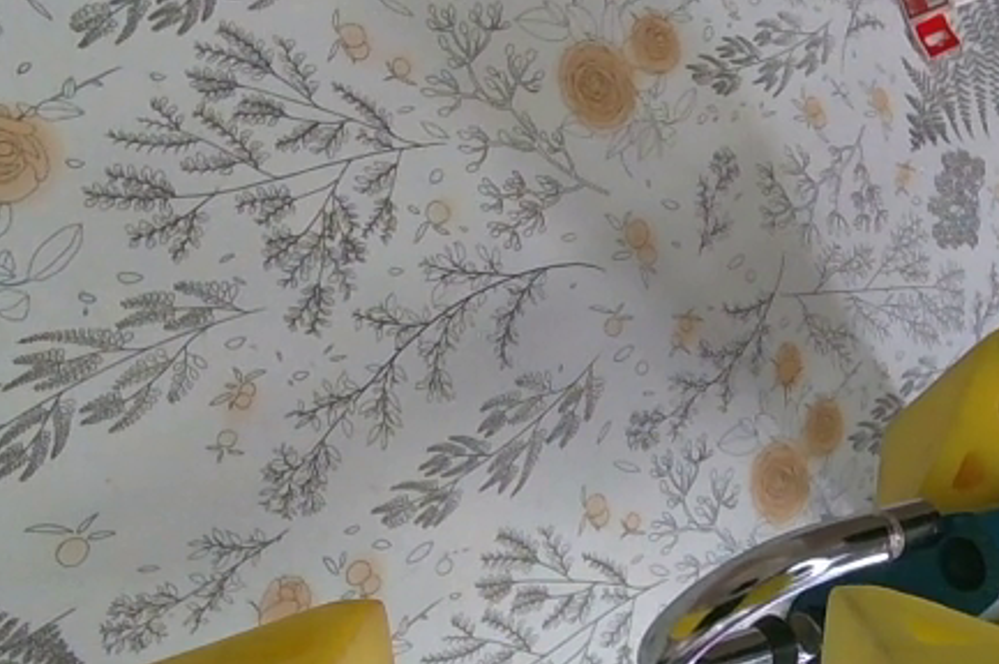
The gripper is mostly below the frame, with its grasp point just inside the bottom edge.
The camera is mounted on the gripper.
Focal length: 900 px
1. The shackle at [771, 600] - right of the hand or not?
yes
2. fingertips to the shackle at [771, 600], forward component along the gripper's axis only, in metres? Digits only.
0.011
